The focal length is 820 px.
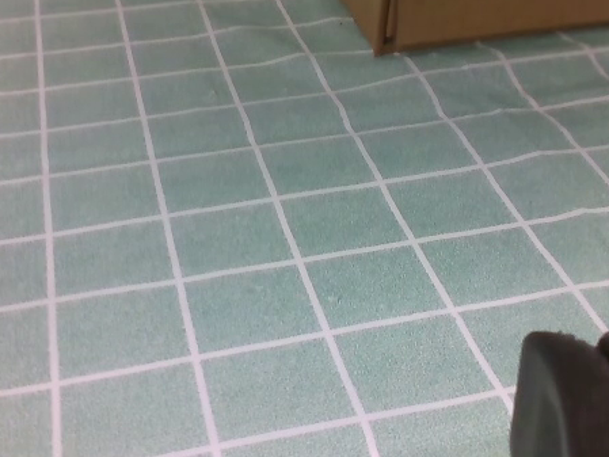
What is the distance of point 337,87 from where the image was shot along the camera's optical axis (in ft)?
1.402

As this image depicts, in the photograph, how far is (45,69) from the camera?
434 mm

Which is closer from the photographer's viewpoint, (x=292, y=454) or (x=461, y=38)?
(x=292, y=454)

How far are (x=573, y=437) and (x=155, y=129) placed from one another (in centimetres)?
33.1

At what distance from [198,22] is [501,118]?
18.6cm

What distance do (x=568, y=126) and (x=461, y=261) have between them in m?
0.118

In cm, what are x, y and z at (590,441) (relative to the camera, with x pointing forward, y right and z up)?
(8.6, 2.9, -2.2)

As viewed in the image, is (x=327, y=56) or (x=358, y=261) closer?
(x=358, y=261)

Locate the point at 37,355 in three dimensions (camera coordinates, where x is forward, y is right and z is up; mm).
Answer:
(285, -94, -45)

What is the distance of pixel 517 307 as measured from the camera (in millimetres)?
312

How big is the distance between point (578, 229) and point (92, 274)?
0.198m

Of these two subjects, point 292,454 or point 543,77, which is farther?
point 543,77

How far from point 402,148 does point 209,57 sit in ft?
0.419

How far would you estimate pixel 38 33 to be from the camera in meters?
0.464

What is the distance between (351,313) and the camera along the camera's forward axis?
306 millimetres

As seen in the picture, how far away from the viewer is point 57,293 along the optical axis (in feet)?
1.014

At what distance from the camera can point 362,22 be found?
1.518ft

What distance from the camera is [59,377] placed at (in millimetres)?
279

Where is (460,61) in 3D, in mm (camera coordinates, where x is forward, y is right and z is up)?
(449, 84, 90)

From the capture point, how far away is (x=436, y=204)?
0.357 metres

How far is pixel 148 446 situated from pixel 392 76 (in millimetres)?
251
